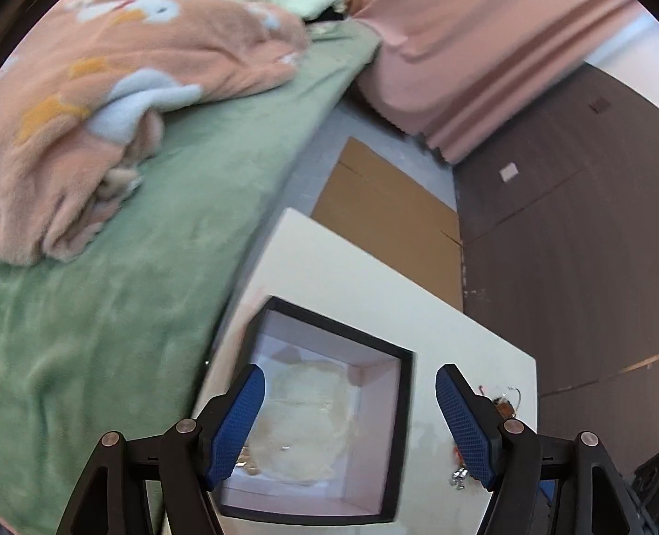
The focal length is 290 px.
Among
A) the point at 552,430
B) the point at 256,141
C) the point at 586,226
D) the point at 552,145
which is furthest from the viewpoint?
the point at 552,145

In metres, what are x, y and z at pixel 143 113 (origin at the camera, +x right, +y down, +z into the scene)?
(-0.145, -0.122, 0.164)

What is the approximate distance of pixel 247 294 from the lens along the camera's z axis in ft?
0.650

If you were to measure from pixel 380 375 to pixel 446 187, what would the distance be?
4.781 ft

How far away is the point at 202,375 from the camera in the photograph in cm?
17.1

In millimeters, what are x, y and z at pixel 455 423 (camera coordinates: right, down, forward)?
(43, 54, 82)

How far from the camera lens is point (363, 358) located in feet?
0.619

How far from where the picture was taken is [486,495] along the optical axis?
0.206 metres

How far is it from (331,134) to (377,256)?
58.6 cm

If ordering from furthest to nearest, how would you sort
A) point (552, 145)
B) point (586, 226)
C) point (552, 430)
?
point (552, 145) → point (586, 226) → point (552, 430)

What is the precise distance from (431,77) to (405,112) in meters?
0.230

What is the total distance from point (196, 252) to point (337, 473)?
189 mm

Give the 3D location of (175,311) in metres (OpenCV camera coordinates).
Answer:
(-0.103, 0.027, 0.171)

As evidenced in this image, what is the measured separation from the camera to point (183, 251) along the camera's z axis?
0.625 feet

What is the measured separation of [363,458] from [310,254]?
6.46 inches

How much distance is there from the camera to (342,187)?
98.9cm

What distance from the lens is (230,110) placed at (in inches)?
11.08

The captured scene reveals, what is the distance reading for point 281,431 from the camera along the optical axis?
15.4 cm

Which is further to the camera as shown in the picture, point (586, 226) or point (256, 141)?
point (586, 226)

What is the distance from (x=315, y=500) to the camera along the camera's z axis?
0.144 m

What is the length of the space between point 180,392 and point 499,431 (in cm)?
17.3

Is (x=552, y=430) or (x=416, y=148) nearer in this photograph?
(x=552, y=430)

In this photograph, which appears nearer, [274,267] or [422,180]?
[274,267]
